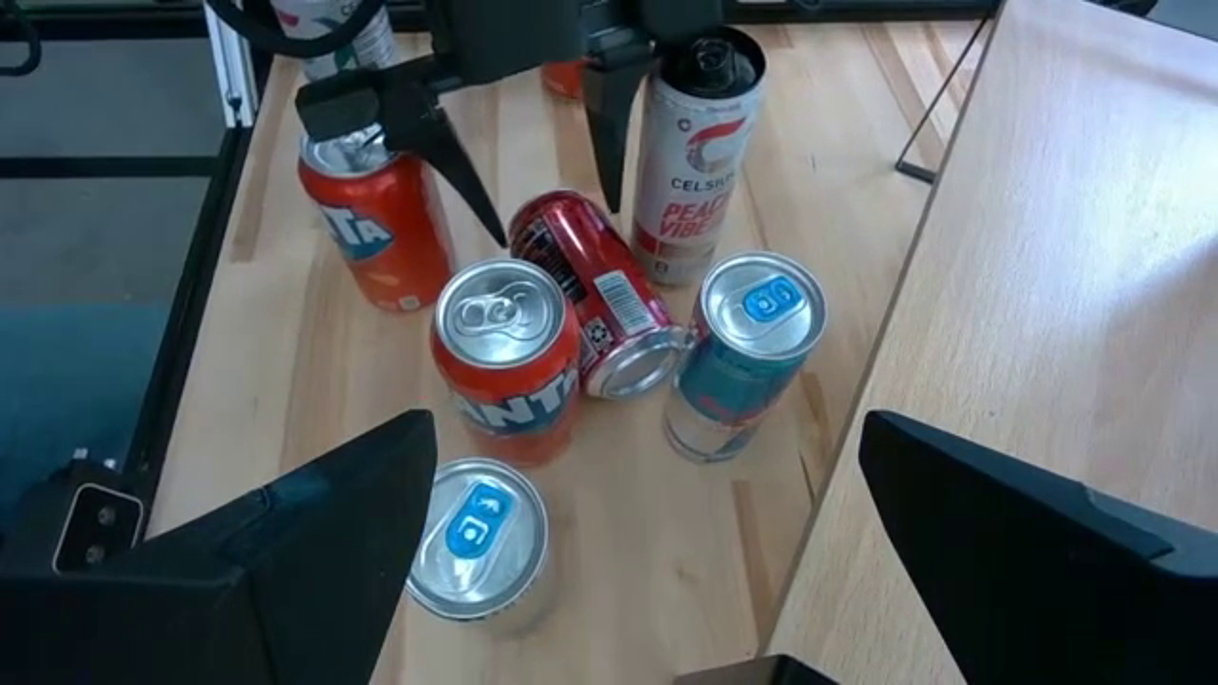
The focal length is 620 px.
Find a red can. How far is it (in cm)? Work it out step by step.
Pixel: (564, 236)
Endpoints: (545, 195), (649, 387)
Apparent span = √((649 - 545)² + (387 - 195)²) = 218 px
Physical span ≈ 12.8 cm
Depth = focal length · physical span / apparent span = 620 · 12.8 / 218 = 36.4 cm
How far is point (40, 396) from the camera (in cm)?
36.9
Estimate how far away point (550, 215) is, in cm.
35.8
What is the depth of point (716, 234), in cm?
37.2
